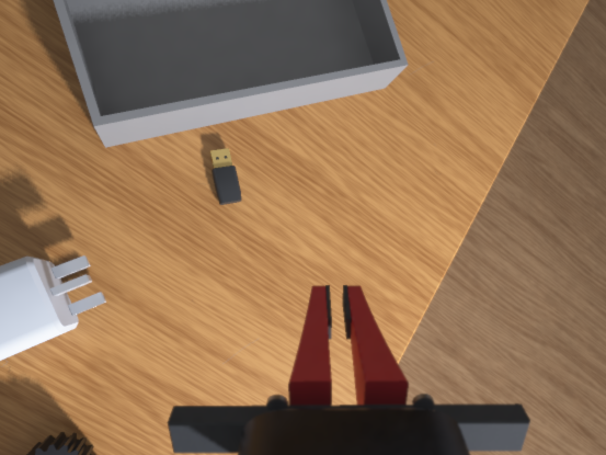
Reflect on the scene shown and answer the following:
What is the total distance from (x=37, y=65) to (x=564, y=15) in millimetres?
426

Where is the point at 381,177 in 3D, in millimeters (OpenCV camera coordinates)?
(58, -37, 311)

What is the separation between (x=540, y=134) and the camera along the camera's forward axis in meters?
1.465

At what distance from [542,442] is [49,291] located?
1540 mm

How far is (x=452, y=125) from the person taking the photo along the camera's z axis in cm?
33.4

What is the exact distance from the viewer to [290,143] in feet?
0.971

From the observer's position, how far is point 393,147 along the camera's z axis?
0.317 metres

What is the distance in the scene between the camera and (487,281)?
52.19 inches

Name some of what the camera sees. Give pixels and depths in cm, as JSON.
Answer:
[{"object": "tray", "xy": [220, 45], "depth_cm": 28.9}, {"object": "plug", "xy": [225, 177], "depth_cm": 27.2}]

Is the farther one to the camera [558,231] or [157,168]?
[558,231]

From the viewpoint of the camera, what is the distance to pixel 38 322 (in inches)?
8.06

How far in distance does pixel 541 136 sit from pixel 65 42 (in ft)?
5.123

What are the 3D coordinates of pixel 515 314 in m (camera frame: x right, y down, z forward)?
(0.682, 0.278, 1.338)

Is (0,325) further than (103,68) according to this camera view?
No

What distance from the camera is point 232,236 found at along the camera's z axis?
27.6 cm

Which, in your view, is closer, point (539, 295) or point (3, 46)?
point (3, 46)

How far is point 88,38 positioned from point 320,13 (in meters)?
0.156

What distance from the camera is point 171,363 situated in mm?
256
